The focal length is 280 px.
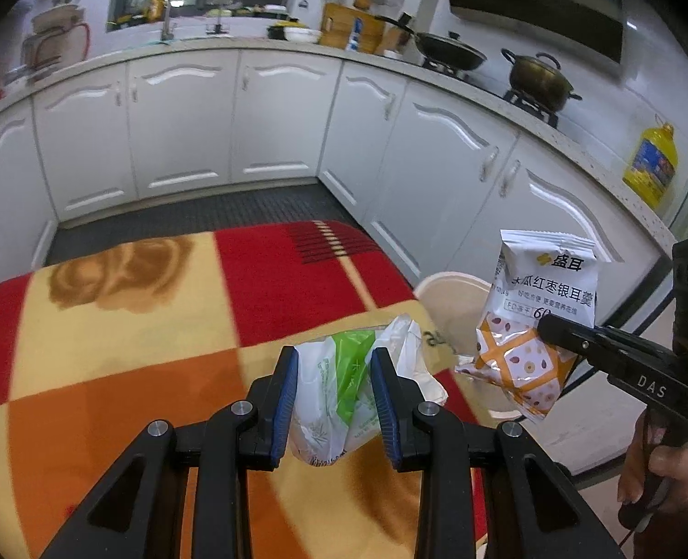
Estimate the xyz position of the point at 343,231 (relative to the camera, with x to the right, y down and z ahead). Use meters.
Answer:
(-0.001, -0.061, 0.359)

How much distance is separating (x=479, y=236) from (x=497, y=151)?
241 millimetres

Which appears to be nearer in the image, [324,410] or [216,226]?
[324,410]

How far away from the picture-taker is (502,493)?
4.6 centimetres

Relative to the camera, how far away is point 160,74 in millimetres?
683

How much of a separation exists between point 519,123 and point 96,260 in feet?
2.687

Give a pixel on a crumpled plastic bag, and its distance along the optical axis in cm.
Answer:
[356, 383], 11.2 cm

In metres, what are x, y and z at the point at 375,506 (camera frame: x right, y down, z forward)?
(0.023, 0.156, 0.148)

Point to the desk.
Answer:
(131, 356)

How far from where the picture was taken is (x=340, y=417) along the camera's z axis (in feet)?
0.338

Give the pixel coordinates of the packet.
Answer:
(540, 319)

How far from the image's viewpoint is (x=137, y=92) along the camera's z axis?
2.217 feet

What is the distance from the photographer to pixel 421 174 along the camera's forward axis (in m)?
0.853

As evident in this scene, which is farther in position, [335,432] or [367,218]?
[367,218]

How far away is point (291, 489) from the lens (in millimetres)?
147

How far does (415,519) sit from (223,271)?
0.275 meters

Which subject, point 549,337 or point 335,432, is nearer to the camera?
point 335,432

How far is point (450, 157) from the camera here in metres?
0.736

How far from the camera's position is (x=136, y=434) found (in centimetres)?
13.7

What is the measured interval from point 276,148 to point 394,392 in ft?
4.439
